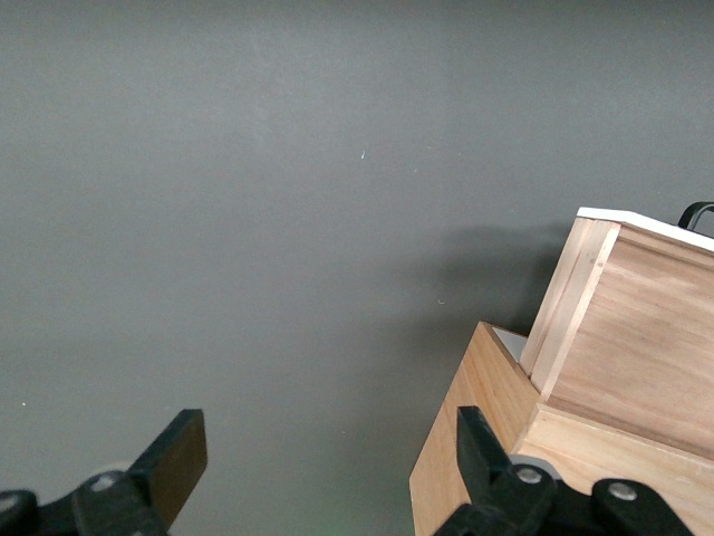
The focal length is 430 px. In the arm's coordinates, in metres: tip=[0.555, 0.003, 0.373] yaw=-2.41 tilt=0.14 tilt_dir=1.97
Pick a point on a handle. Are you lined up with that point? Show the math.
Handle: at (693, 218)
Going straight down, the gripper lands at: (365, 256)
Gap right in the image ≈ 0.289 m
Gap up in the image ≈ 0.057 m
Image right, in the arm's axes = (cos(yaw), sin(yaw)) = (cos(-2.41), sin(-2.41)) = (-0.744, -0.668)
Image up, in the arm's axes = (-sin(yaw), cos(yaw)) = (0.668, -0.744)
Move = gap right × image right + gap up × image up = 0.289 × (-0.744, -0.668) + 0.057 × (0.668, -0.744) = (-0.177, -0.235) m
New position = tip + move = (0.555, 0.003) + (-0.177, -0.235) = (0.378, -0.232) m
Distance to move = √((-0.177)² + (-0.235)²) = 0.294 m
Lined up (within 0.02 m)? 0.294 ≥ 0.02, so no
